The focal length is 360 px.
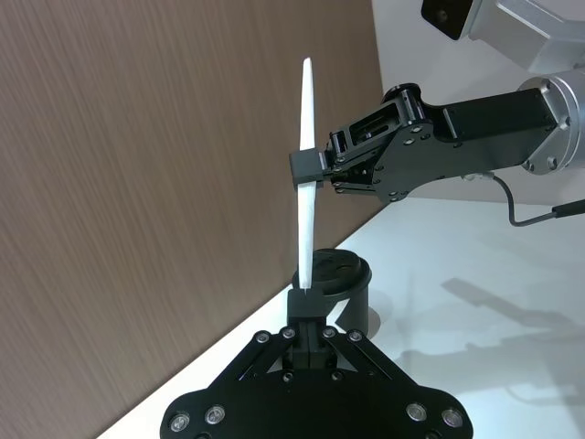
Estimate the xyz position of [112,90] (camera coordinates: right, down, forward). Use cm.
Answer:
(-18.2, -13.4, 36.4)

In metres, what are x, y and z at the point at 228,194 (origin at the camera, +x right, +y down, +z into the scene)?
(-0.086, -0.037, 0.489)

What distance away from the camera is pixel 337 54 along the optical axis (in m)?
0.63

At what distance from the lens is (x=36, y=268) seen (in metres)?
0.33

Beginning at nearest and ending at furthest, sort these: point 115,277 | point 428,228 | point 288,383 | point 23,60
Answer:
point 288,383, point 23,60, point 115,277, point 428,228

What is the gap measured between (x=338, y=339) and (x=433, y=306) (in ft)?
1.23

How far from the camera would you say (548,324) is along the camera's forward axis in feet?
1.33

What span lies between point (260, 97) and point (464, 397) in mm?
440

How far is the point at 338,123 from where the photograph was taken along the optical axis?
2.159 ft

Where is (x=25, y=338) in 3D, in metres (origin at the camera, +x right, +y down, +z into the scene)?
(-0.248, 0.109, 0.331)

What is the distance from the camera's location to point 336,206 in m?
0.68

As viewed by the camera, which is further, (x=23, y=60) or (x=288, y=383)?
(x=23, y=60)

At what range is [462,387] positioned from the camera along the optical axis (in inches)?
13.96

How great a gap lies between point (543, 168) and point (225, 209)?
367mm

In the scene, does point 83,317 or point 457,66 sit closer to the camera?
point 83,317

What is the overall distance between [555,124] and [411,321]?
32.4 centimetres

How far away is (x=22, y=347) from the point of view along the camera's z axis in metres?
0.33

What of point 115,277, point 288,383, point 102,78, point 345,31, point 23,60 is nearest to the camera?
point 288,383

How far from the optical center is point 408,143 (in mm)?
181

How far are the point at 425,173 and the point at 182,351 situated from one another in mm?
384

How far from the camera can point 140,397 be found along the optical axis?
423mm

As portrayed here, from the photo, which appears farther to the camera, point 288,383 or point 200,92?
point 200,92

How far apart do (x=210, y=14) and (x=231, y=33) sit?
0.04 meters
